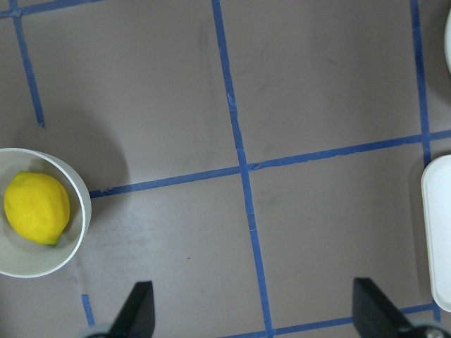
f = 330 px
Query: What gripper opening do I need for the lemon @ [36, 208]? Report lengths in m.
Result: Approximately 0.081 m
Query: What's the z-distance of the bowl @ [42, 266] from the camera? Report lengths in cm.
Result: Approximately 38.8 cm
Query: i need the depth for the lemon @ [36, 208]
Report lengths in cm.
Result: Approximately 37.7 cm
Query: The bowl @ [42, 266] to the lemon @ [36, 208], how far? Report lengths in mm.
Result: Approximately 72 mm
